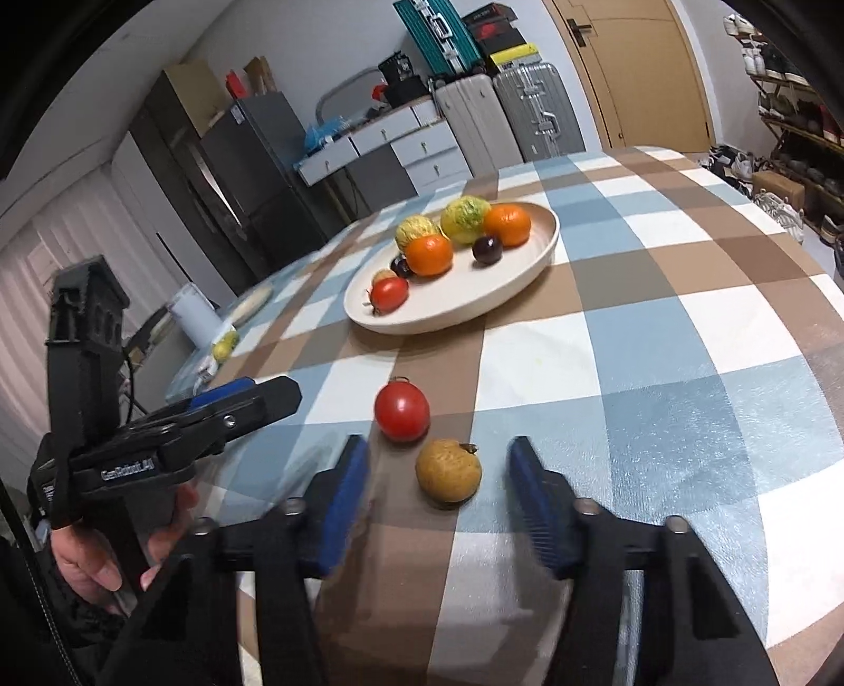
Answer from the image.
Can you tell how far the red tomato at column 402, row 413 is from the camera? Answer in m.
About 0.156 metres.
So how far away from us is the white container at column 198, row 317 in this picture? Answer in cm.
It's roughly 93.0 centimetres from the lens.
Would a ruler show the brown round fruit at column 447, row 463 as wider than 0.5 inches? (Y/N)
Y
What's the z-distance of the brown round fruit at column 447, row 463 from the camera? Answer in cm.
Approximately 12.6 centimetres.
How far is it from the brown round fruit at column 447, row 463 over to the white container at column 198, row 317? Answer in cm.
Just about 120.3 centimetres.
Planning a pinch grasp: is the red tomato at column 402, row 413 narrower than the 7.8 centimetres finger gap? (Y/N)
Y
